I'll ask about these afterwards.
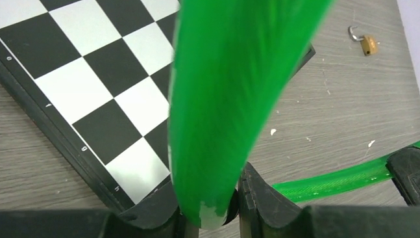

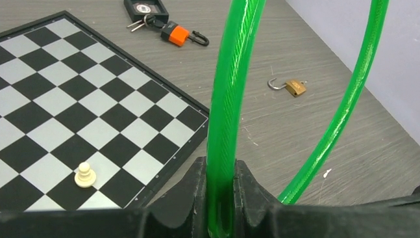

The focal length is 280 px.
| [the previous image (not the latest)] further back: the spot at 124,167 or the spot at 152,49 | The spot at 152,49. |
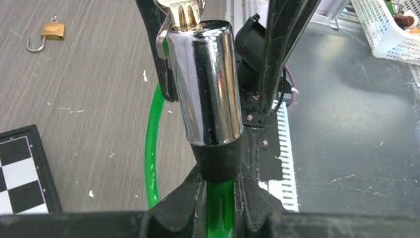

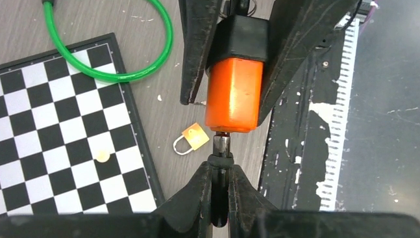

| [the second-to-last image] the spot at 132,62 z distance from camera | 55 cm. |
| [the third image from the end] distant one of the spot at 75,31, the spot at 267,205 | The spot at 75,31. |
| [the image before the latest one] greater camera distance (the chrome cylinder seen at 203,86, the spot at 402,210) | The spot at 402,210. |
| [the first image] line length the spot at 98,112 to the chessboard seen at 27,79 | 5 cm. |
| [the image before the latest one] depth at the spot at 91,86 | 50 cm. |
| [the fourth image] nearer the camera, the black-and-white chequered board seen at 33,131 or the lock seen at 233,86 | The lock. |
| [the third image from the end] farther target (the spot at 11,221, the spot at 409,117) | The spot at 409,117. |
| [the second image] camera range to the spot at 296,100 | 54 cm. |
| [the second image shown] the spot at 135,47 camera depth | 50 cm. |
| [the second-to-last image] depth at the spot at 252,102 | 54 cm. |
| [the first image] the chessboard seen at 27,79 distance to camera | 18 cm. |
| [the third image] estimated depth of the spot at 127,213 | 3 cm. |
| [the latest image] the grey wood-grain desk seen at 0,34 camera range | 50 cm. |
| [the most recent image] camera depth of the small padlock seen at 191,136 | 46 cm. |
